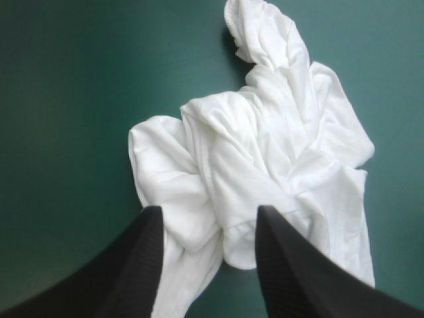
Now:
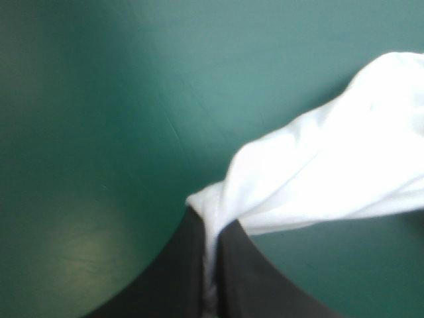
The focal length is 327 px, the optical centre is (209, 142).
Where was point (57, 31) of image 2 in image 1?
[155, 39]
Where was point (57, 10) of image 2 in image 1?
[158, 26]
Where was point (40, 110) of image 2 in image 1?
[128, 91]
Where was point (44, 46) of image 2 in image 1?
[142, 48]
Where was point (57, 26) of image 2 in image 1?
[155, 36]
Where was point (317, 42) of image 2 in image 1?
[355, 77]
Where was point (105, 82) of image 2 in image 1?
[183, 79]
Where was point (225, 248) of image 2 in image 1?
on the gripper
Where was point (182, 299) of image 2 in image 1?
on the gripper
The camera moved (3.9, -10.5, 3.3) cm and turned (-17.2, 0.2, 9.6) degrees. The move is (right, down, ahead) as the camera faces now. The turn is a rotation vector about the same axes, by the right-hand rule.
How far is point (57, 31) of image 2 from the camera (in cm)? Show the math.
Match in image 1: (155, 39)
Lens distortion: small
Without the rotation = (155, 39) rotated by (17.2, -0.2, -9.6) degrees = (117, -71)
Disparity in y = -71 - 31 = -102 px
Pixels from centre = -71 - 142 = -213 px
Depth = (focal length × move down - pixels from centre × move ahead) / disparity = (327 × (-10.5) - (-213) × 3.3) / (-102) = (-3433.5 - (-702.9)) / (-102) = -2730.6 / (-102) = 26.8 cm
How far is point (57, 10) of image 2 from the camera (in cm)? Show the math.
Match in image 1: (158, 26)
Lens distortion: small
Without the rotation = (158, 26) rotated by (17.2, -0.2, -9.6) degrees = (117, -89)
Disparity in y = -89 - 10 = -99 px
Pixels from centre = -89 - 142 = -231 px
Depth = (focal length × move down - pixels from centre × move ahead) / disparity = (327 × (-10.5) - (-231) × 3.3) / (-99) = (-3433.5 - (-762.3)) / (-99) = -2671.2 / (-99) = 27.0 cm
